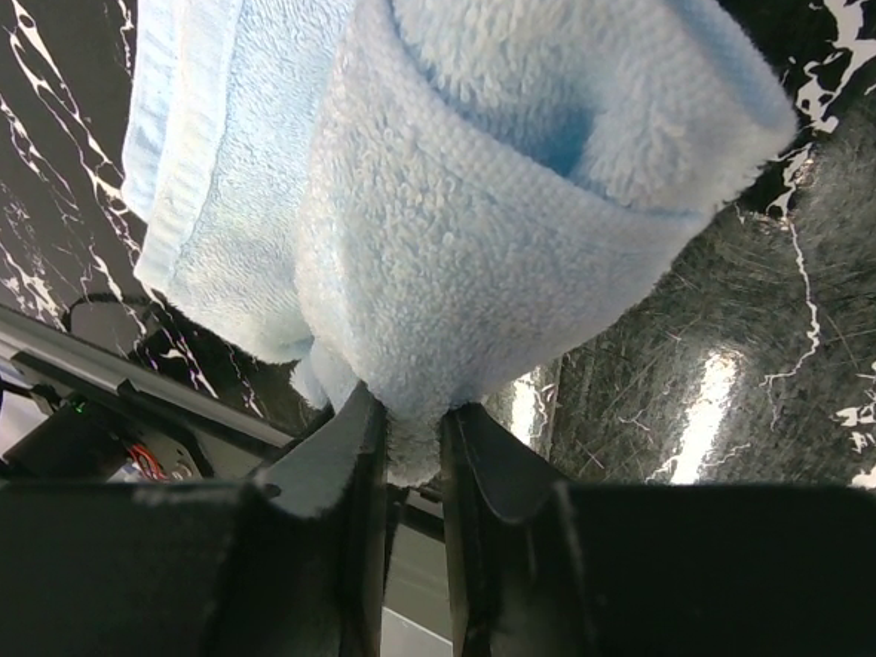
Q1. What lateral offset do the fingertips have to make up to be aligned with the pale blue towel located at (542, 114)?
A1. Maybe 0.8 in right.

